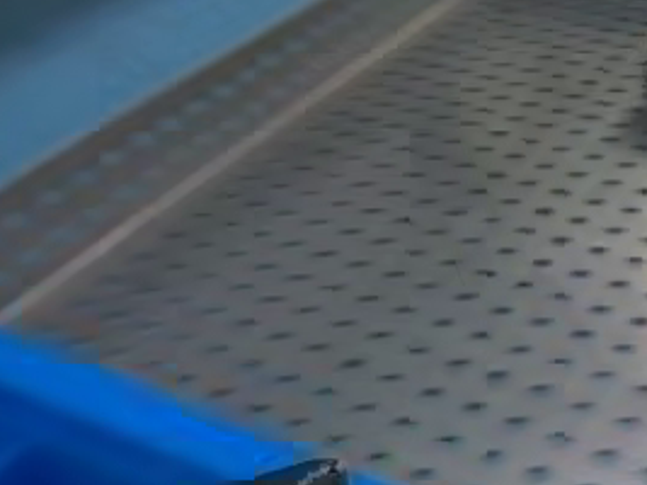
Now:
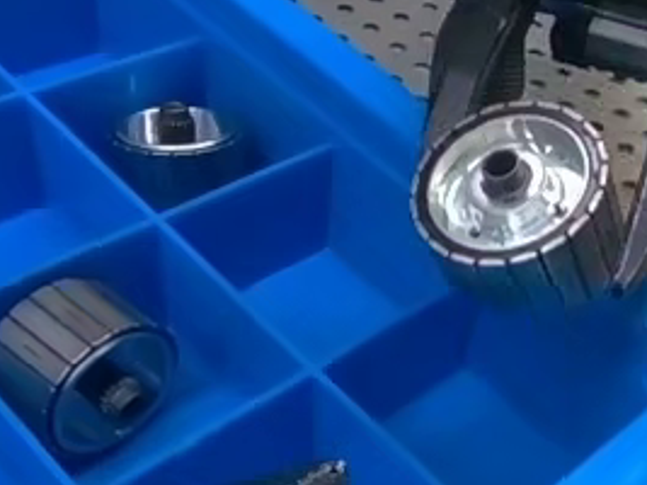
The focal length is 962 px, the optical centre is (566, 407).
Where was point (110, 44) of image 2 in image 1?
out of view
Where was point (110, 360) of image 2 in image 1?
out of view
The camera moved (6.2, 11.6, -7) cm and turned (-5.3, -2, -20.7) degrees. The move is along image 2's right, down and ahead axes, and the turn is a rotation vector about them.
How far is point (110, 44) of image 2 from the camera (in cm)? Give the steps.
Match in image 1: out of view, so can't triangulate
Depth by eye ≈ 29.5 cm
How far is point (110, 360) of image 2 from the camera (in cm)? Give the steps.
Match in image 1: out of view, so can't triangulate
Depth by eye ≈ 20.3 cm
